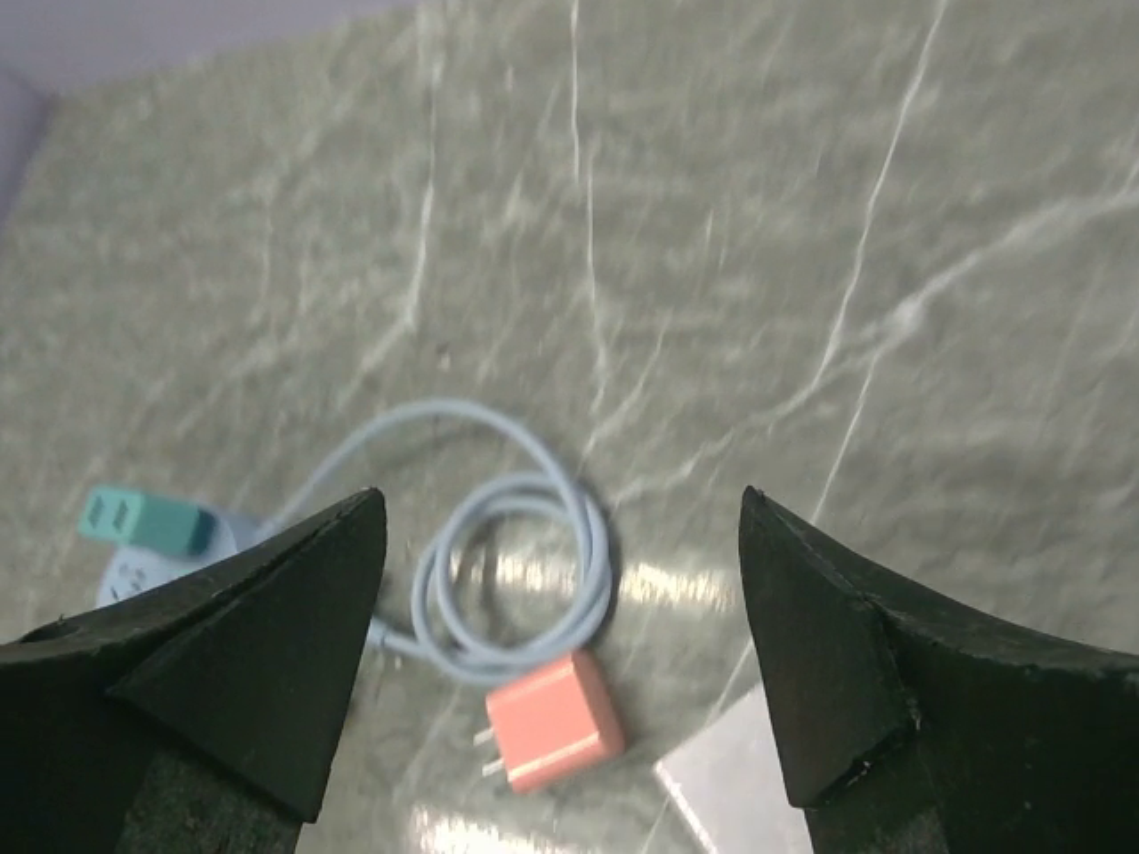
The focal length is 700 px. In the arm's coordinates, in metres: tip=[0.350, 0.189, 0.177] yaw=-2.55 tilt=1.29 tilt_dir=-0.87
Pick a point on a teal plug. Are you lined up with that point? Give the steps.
Teal plug: at (129, 516)
Where the gripper would land if it went straight down: (723, 609)
Gap right in the picture ~ -0.261 m
Gap up in the picture ~ 0.044 m
Picture right, in the arm's axes = (cos(yaw), sin(yaw)) = (cos(-2.55), sin(-2.55)) = (-0.830, -0.558)
Picture up, in the arm's axes = (-sin(yaw), cos(yaw)) = (0.558, -0.830)
Move = gap right * picture right + gap up * picture up = -0.261 * (-0.830, -0.558) + 0.044 * (0.558, -0.830) = (0.241, 0.109) m
Target = tip + move = (0.350, 0.189) + (0.241, 0.109) = (0.591, 0.298) m
Distance to move = sqrt(0.241**2 + 0.109**2) = 0.265 m
Lined up (within 0.02 m)? 0.265 >= 0.02, so no
